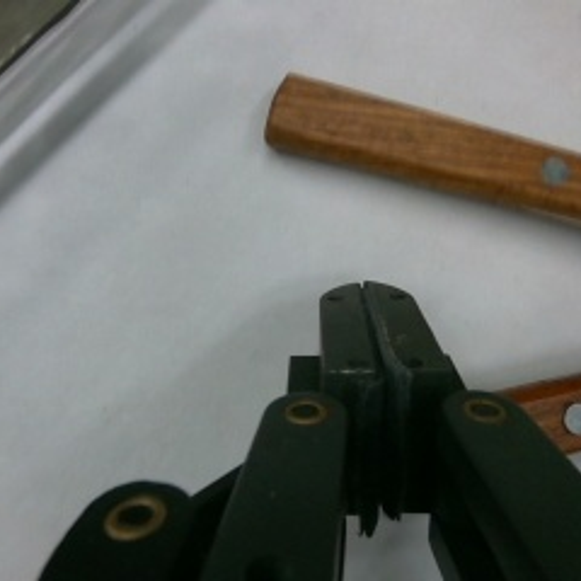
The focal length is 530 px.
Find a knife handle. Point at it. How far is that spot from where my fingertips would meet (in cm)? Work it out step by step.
Where the fingertips would meet: at (364, 325), depth: about 11.4 cm
Knife handle: at (332, 124), depth: about 11.2 cm
Forward = object depth - fingertip depth = 11.2 - 11.4 = -0.2 cm
Right of the fingertips: about -0.7 cm
Down from the fingertips: about -4.3 cm
Distance = sqrt(forward^2 + right^2 + down^2) = sqrt((-0.2)^2 + (-0.7)^2 + (-4.3)^2) = 4.4 cm
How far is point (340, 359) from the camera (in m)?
0.077
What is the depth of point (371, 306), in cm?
9.1
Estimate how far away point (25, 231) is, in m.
0.118
